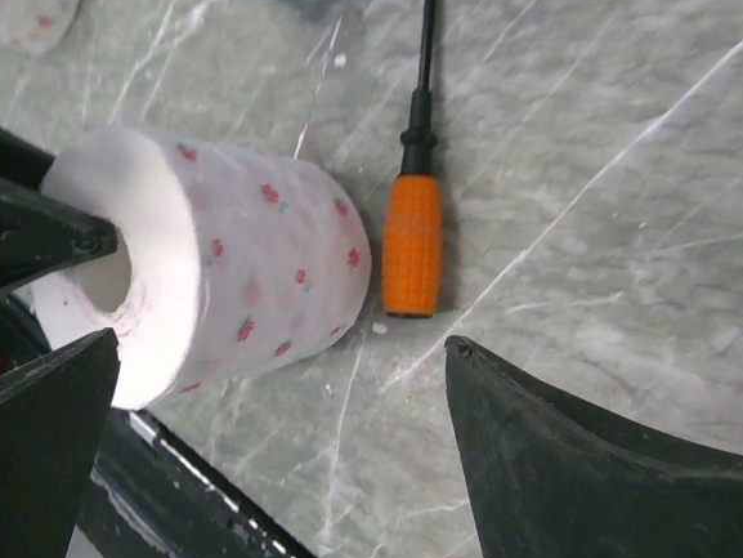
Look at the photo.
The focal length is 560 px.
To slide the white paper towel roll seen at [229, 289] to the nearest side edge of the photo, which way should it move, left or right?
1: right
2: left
2
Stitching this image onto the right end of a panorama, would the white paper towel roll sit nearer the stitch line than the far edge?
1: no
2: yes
2
